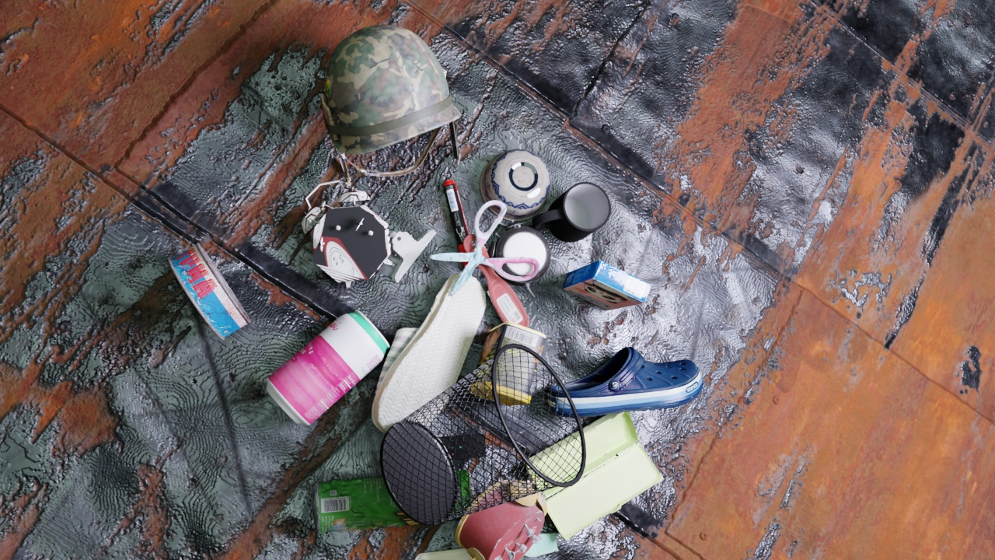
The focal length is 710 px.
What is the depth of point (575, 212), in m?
1.088
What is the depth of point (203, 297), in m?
0.951
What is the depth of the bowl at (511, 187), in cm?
113.2
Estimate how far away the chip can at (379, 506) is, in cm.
101.3
